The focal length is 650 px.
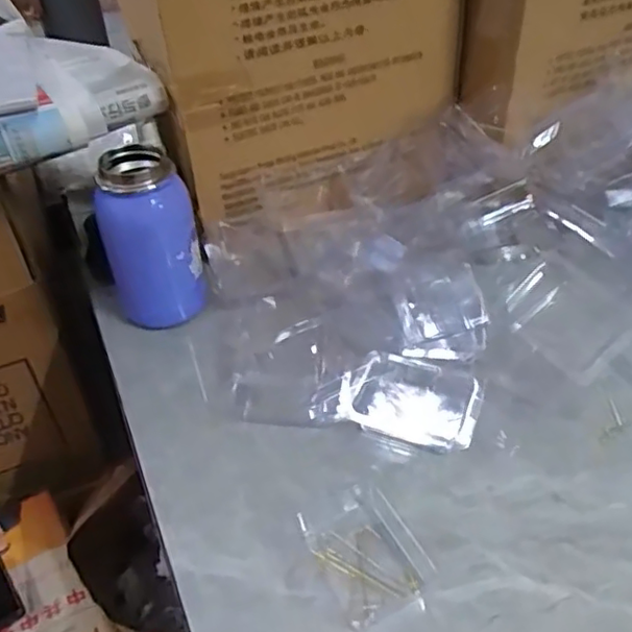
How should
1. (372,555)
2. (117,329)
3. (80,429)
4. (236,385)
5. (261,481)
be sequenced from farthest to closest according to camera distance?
(80,429) > (117,329) > (236,385) > (261,481) > (372,555)

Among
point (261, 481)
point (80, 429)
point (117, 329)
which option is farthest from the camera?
point (80, 429)

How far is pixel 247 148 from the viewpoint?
0.587m

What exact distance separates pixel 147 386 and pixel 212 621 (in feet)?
0.668

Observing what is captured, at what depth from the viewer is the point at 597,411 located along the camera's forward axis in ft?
1.542

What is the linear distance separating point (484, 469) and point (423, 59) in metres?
0.385

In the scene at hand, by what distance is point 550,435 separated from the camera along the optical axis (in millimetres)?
458

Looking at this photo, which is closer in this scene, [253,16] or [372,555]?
[372,555]

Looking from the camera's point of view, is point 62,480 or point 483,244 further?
point 62,480

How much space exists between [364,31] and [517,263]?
25.2cm

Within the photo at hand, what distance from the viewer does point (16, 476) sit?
78.4 centimetres

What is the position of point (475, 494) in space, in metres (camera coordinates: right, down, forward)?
(0.106, 0.119, 0.431)

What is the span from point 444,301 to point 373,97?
0.732ft

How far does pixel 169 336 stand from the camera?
0.562m

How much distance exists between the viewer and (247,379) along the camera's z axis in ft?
1.658

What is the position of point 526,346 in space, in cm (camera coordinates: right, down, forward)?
(16.5, 2.4, 51.0)

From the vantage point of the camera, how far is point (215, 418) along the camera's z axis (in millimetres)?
490

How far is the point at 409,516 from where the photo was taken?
417mm

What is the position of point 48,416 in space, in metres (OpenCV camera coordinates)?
(-0.309, 0.116, 0.754)

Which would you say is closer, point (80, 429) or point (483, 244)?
point (483, 244)

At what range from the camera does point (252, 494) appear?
0.436 m

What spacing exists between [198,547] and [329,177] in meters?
0.373

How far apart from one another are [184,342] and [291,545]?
21.3 cm
